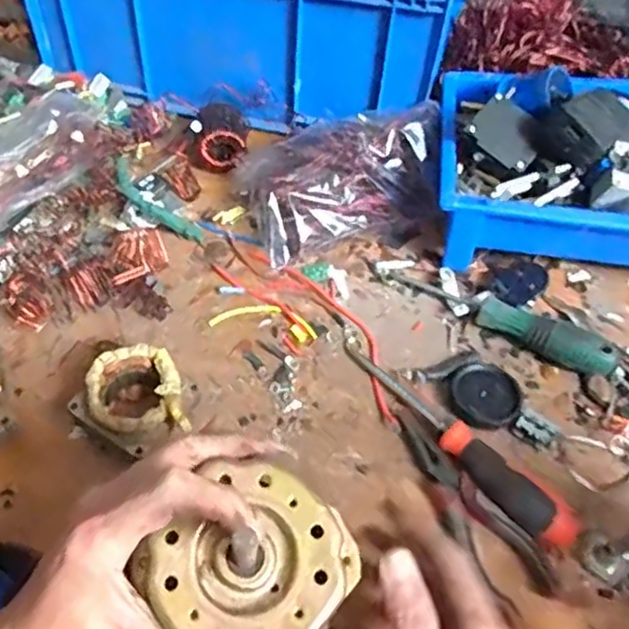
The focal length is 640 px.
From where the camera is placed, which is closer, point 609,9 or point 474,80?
point 474,80

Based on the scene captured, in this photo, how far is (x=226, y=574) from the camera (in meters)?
0.281

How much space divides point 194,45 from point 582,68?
410 millimetres

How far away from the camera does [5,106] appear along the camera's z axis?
724 millimetres

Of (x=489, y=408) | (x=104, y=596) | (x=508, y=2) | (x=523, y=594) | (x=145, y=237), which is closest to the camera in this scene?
(x=104, y=596)

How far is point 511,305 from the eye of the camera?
0.565 meters

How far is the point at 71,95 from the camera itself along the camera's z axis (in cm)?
70.7

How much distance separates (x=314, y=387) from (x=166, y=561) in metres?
0.263

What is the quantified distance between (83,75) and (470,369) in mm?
548

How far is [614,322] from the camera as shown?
0.592 metres

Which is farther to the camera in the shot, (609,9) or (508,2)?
(609,9)

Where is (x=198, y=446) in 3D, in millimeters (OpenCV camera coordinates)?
(-57, 63, 307)

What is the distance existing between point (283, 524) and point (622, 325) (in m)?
0.417

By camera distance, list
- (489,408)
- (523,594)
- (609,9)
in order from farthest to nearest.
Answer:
1. (609,9)
2. (489,408)
3. (523,594)

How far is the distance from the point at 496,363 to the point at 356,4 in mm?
356

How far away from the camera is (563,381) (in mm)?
547

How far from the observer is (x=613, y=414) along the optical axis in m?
0.522

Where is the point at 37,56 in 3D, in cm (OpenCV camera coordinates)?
(-34.5, -32.1, 75.0)

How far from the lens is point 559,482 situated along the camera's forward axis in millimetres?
494

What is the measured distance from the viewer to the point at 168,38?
68.7 centimetres

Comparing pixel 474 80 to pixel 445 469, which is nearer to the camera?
pixel 445 469

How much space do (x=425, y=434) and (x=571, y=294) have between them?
8.26 inches

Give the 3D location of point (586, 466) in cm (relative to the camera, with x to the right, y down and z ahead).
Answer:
(20.1, 11.2, 50.8)
